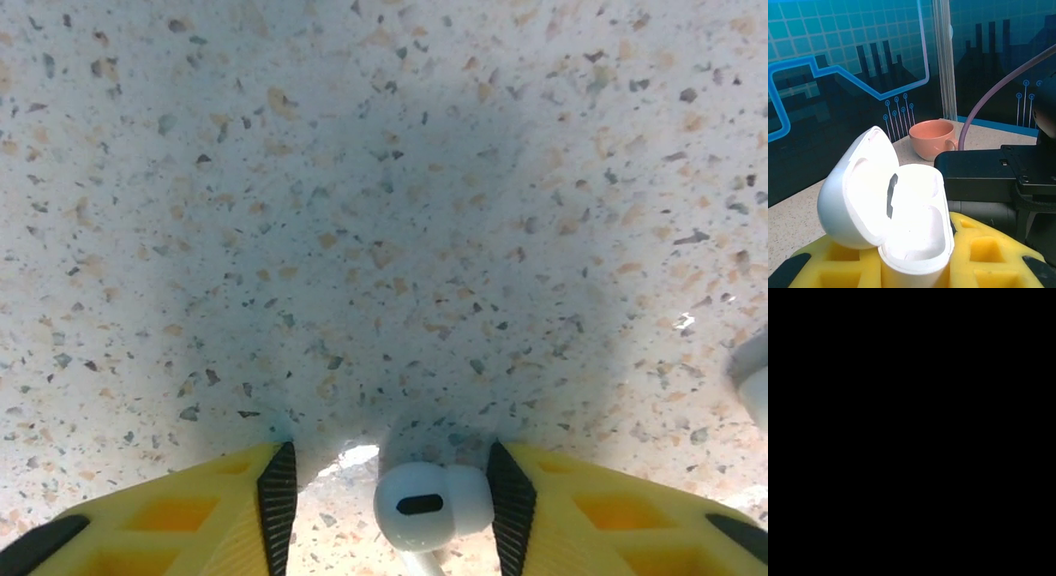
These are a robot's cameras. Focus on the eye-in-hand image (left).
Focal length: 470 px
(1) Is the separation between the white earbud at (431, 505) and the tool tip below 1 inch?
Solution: yep
